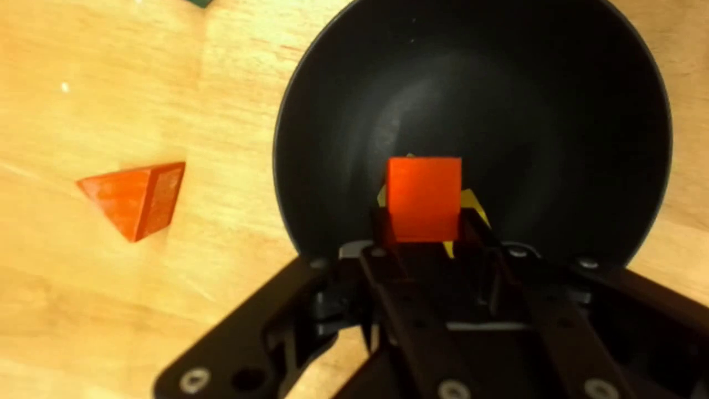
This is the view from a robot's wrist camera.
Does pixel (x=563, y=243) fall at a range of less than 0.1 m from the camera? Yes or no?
No
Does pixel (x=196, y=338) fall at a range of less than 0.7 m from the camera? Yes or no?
Yes
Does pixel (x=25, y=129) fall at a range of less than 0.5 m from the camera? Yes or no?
Yes
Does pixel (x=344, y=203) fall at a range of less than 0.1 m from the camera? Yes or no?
No
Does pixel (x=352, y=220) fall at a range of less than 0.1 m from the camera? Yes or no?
No
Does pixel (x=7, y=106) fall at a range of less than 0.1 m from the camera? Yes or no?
No
